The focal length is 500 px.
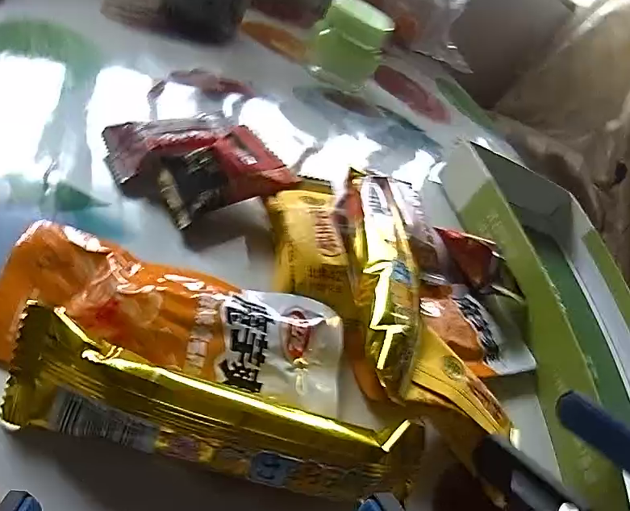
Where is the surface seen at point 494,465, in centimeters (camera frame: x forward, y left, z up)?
(16.4, -7.0, -7.2)

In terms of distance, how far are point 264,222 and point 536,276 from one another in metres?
0.15

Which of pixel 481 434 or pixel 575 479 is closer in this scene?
pixel 481 434

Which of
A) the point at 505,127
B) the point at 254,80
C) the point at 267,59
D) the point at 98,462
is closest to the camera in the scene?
the point at 98,462

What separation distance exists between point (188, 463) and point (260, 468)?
0.02m

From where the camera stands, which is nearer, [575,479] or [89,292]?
[89,292]

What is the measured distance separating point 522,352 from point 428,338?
0.310 feet

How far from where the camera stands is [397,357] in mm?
171

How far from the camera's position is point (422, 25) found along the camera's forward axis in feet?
1.68

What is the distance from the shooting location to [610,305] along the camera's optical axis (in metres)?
0.35

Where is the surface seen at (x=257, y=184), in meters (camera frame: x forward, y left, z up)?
(0.211, 0.023, 0.030)

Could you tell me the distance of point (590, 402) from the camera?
0.19 metres

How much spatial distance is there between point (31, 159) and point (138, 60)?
0.12m

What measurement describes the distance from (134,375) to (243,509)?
55 mm

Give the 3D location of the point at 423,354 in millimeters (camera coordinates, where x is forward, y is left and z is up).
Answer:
(181, -41, -35)

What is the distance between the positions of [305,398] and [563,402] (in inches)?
5.06

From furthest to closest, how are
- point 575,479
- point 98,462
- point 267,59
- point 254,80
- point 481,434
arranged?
point 267,59 > point 254,80 > point 575,479 > point 481,434 > point 98,462

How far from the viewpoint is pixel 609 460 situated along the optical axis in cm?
18.1

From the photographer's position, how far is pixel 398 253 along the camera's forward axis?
0.689 feet

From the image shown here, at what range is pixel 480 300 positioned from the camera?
0.850ft

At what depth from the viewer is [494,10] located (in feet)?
2.30

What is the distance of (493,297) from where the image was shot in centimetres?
27.0
